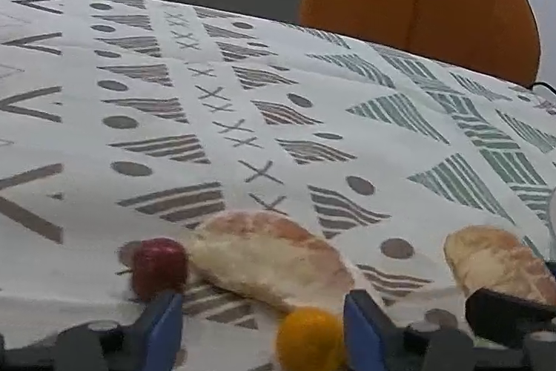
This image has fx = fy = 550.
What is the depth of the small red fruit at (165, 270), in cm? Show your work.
True size ≈ 2.0 cm
Endpoints: (132, 270), (187, 270)
Apparent size = 187 - 132 = 55 px
Depth = focal length * true size / apparent size = 550 * 2.0 / 55 = 20.0 cm
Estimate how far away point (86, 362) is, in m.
0.09
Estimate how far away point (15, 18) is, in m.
0.36
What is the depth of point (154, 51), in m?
0.37
